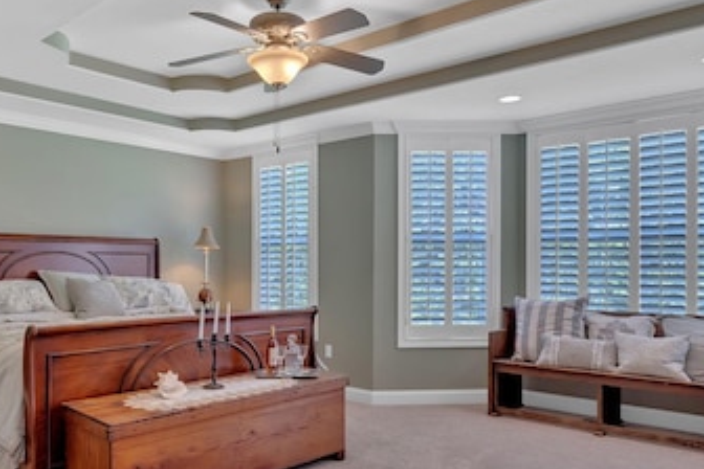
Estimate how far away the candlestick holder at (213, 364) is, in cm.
345.9
